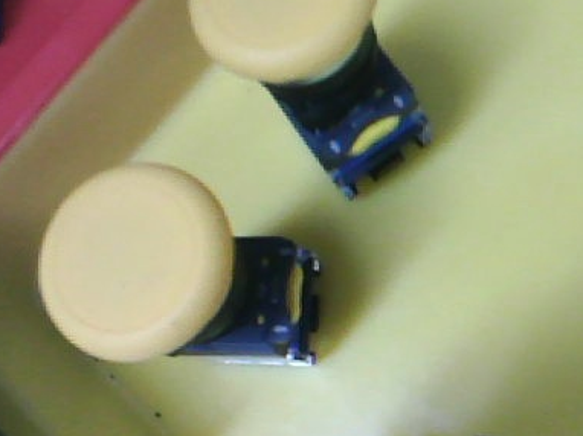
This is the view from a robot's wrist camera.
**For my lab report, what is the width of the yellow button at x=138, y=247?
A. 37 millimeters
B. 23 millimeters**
A

